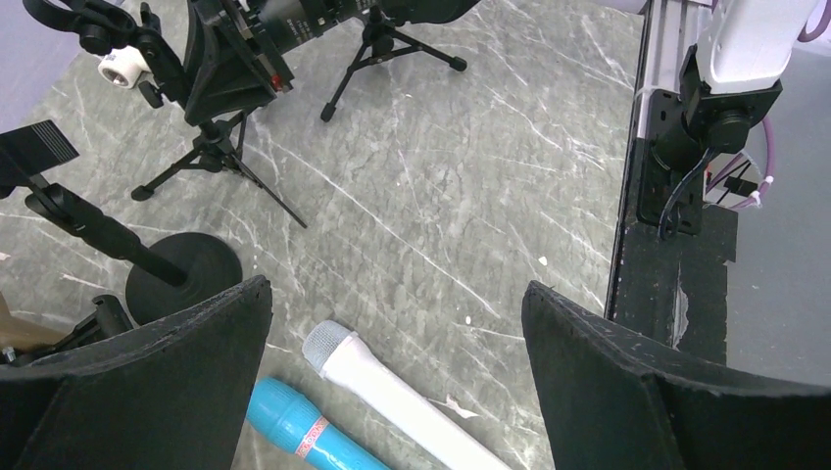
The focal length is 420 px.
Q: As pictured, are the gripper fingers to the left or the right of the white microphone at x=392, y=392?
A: right
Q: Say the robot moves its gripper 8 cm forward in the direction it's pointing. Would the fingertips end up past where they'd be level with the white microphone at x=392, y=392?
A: yes
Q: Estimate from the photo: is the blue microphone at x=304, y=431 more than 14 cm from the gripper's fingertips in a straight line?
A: yes
